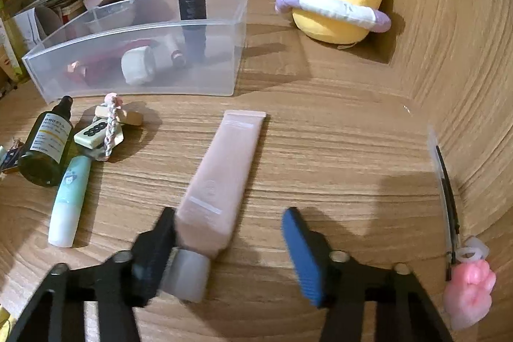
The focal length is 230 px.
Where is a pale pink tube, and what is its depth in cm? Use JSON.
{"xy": [207, 212], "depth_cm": 12.4}
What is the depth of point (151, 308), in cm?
9.6
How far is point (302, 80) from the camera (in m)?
0.21
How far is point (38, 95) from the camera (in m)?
0.25
